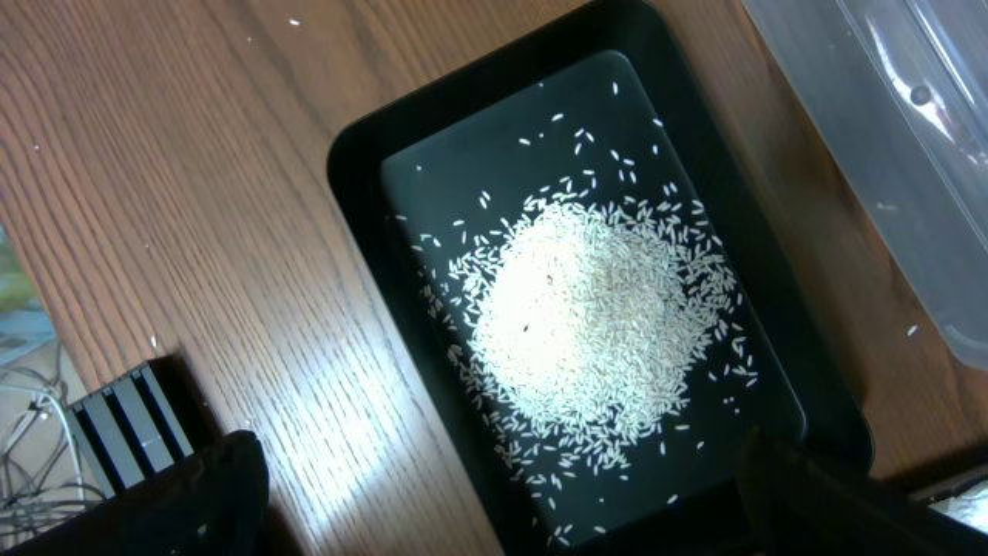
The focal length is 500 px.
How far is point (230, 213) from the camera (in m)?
0.298
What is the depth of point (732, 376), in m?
0.278
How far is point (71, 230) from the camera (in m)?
0.304
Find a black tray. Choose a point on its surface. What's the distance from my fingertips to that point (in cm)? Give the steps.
Where the fingertips would meet: at (493, 456), depth ≈ 9.5 cm
Black tray: at (429, 152), depth ≈ 28.7 cm
Forward = object depth − fingertip depth = 28.7 − 9.5 = 19.2 cm
Right of the fingertips ≈ -3.8 cm
Down from the fingertips ≈ -10.6 cm
Total distance = √(forward² + right² + down²) = √(19.2² + (-3.8)² + (-10.6)²) = 22.3 cm
